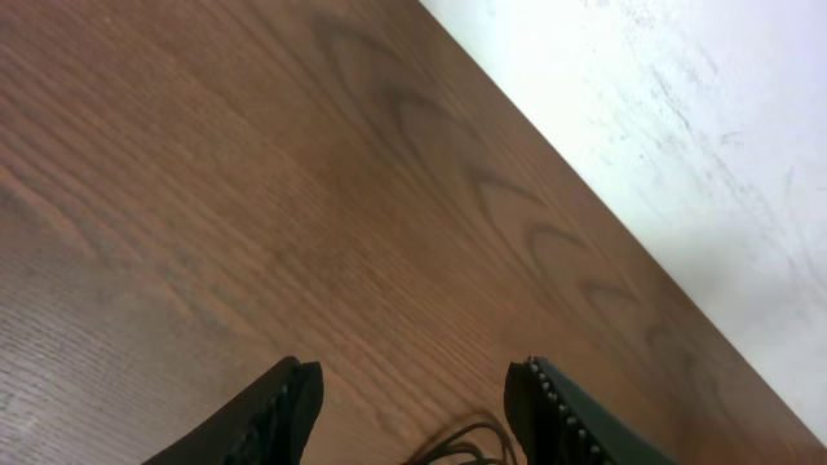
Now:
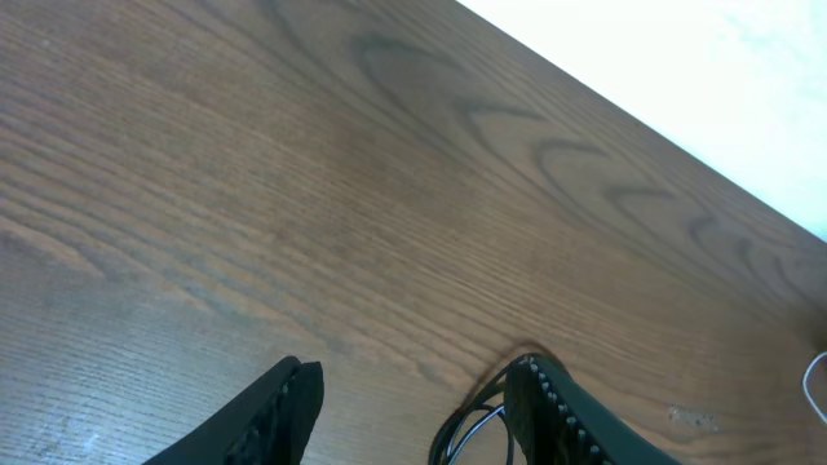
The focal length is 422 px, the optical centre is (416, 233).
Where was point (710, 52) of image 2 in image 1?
[698, 187]
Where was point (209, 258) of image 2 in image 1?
[205, 263]
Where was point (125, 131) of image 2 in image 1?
[158, 120]
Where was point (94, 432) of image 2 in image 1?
[35, 416]
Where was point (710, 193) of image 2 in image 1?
[670, 305]
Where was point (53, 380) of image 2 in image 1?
[9, 352]
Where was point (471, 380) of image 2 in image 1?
[422, 438]
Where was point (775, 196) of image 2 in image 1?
[724, 322]
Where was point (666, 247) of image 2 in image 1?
[623, 347]
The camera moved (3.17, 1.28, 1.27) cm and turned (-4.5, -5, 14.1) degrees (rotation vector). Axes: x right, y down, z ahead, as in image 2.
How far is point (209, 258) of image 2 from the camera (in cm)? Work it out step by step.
Match in image 1: (205, 263)
Lens distortion: small
Without the rotation = (205, 263) rotated by (4.5, 5, -14.1) degrees = (259, 273)
Parallax in x = 259 - 209 = 50 px
Pixels from centre = 259 - 416 = -157 px
Depth = (focal length * move right - pixels from centre * move ahead) / parallax = (422 * 3.17 - (-157) * 1.27) / 50 = (1337.74 - (-199.39)) / 50 = 1537.13 / 50 = 30.7 cm
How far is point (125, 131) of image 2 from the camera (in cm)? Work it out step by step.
Match in image 1: (158, 120)
Lens distortion: small
Without the rotation = (158, 120) rotated by (4.5, 5, -14.1) degrees = (179, 151)
Parallax in x = 179 - 125 = 54 px
Pixels from centre = 179 - 416 = -237 px
Depth = (focal length * move right - pixels from centre * move ahead) / parallax = (422 * 3.17 - (-237) * 1.27) / 54 = (1337.74 - (-300.99)) / 54 = 1638.73 / 54 = 30.3 cm
